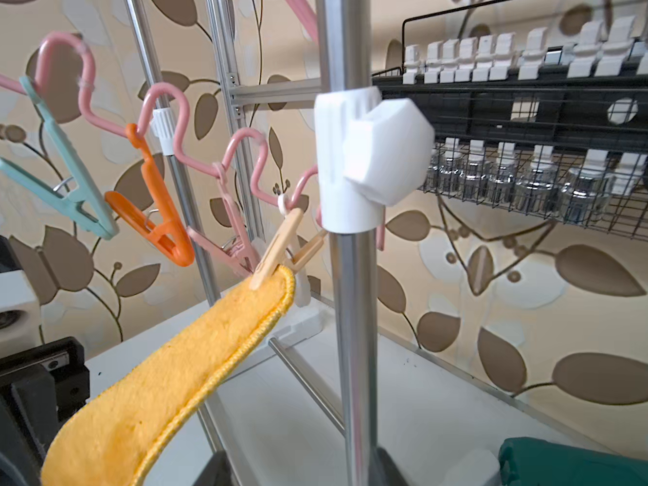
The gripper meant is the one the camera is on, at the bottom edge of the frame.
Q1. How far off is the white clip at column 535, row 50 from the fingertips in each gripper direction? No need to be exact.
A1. 16 centimetres to the right / 12 centimetres up / 20 centimetres forward

